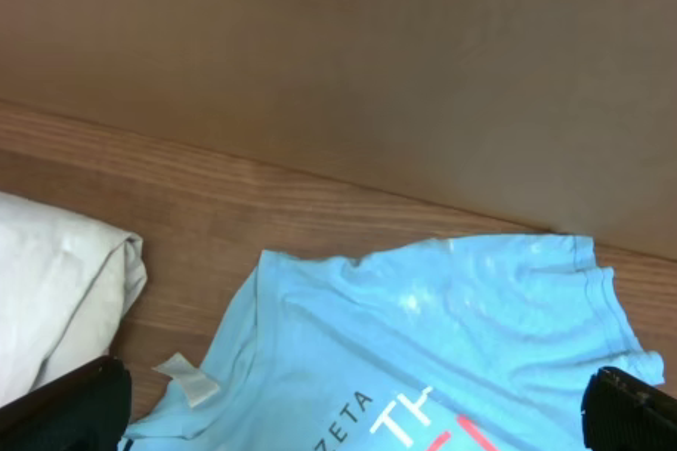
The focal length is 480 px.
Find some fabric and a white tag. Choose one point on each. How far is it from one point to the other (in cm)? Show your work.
Fabric: at (404, 361), depth ≈ 40.4 cm
White tag: at (200, 388), depth ≈ 37.4 cm
Offset across the image ≈ 16.2 cm
Depth offset = 40.4 - 37.4 = 3.0 cm
Straight-line distance = √(offset across the image² + depth offset²) = √(16.2² + 3.0²) = 16.5 cm
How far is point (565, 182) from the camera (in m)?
0.365
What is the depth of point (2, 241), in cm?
32.8
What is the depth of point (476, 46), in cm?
25.0
